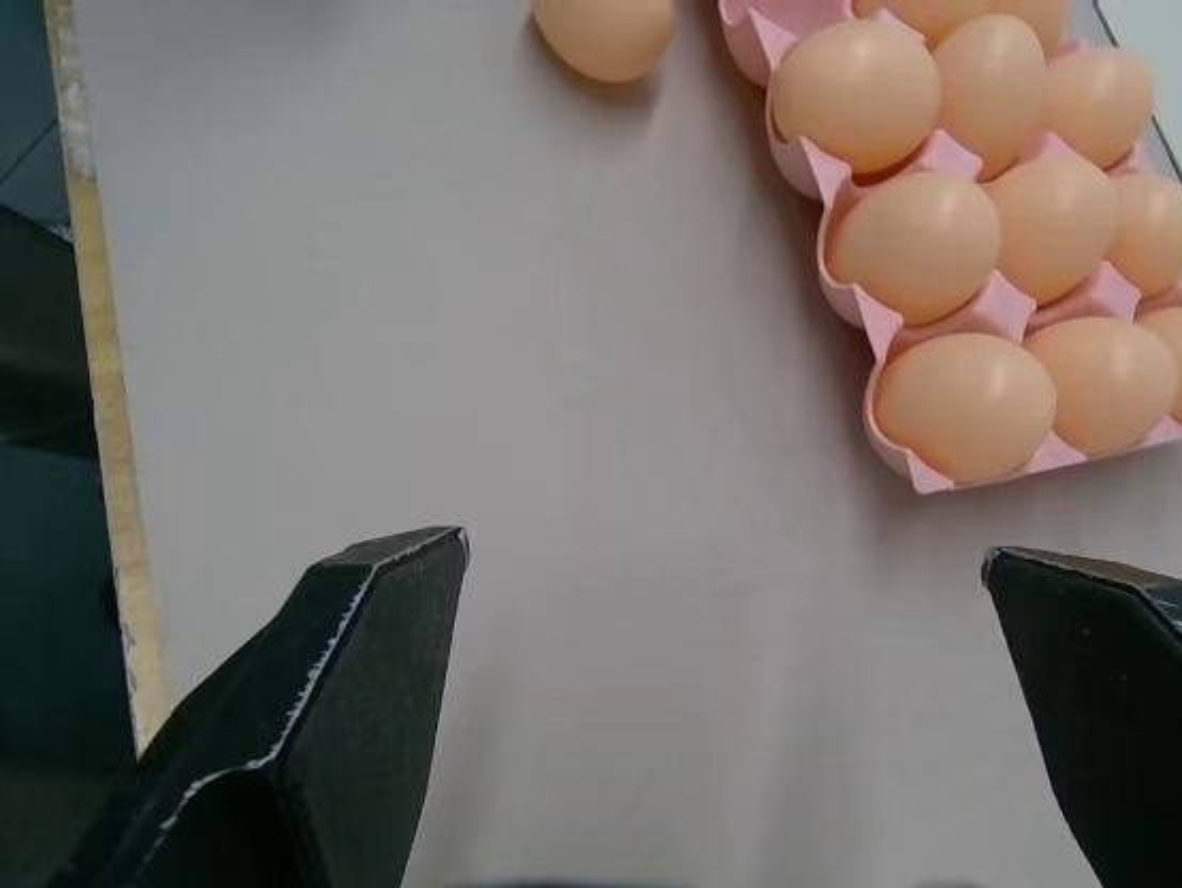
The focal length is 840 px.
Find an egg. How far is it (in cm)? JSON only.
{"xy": [965, 400], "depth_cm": 20.9}
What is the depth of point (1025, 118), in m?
0.25
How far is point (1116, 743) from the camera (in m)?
0.08
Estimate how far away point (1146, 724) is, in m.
0.07
